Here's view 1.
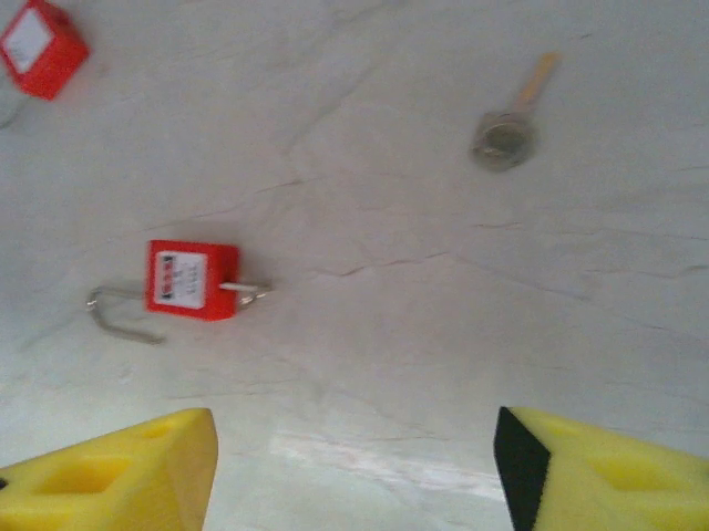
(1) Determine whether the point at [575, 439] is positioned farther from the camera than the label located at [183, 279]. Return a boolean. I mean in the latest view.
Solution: False
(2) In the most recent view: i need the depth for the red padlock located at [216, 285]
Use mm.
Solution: 216
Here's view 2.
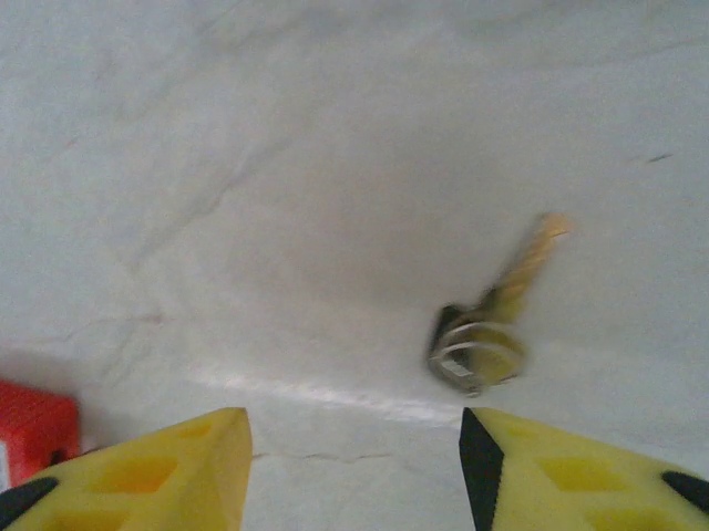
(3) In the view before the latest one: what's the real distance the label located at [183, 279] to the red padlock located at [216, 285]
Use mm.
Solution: 19
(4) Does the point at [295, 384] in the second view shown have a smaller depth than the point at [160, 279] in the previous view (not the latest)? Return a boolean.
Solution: True
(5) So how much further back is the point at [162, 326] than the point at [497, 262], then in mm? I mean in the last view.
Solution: 25
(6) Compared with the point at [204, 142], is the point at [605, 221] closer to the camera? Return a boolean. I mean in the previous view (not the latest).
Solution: True
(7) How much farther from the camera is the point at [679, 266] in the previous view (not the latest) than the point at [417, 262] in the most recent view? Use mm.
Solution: 54
